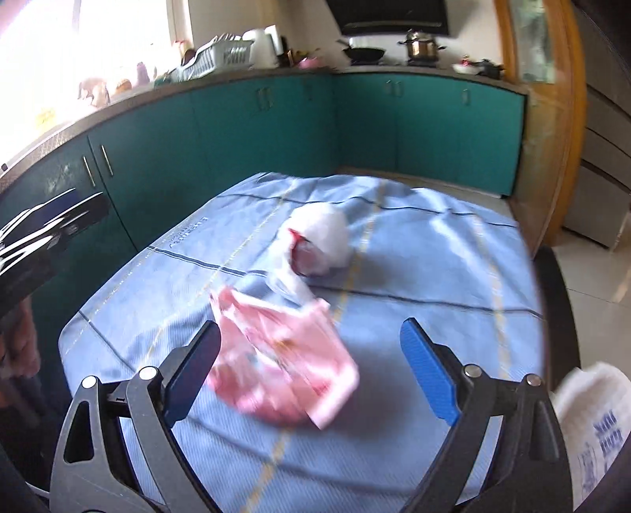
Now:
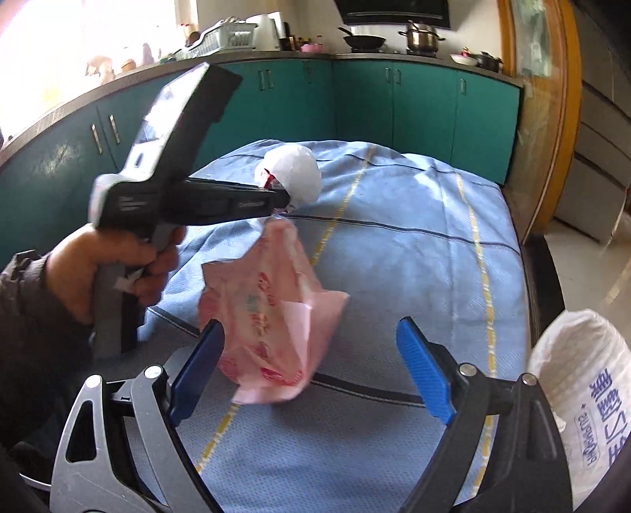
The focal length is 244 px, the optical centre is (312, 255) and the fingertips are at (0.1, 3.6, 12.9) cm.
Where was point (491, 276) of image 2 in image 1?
[513, 353]
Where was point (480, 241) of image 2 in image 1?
[502, 308]
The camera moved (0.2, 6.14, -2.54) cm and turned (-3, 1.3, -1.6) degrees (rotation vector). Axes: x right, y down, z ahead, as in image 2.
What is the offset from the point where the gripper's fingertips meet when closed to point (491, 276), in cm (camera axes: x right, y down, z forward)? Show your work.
Same point in image 1: (513, 353)
Lens distortion: too large to triangulate
Depth ≈ 17.7 cm
Right of the camera ≈ 16.3 cm
Down from the camera ≈ 1.8 cm
Offset = (right, down, depth) - fingertips = (16.3, 1.8, 17.7) - (0.1, 3.6, 12.9) = (16.2, -1.8, 4.8) cm
Between the fingers? no
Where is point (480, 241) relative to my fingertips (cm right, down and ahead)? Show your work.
Same point in image 1: (502, 308)
Lens distortion: too large to triangulate
Depth ≈ 21.1 cm
Right of the camera ≈ 17.6 cm
Down from the camera ≈ -1.5 cm
Offset = (right, down, depth) - fingertips = (17.6, -1.5, 21.1) - (0.1, 3.6, 12.9) = (17.5, -5.1, 8.2) cm
Between the fingers? no
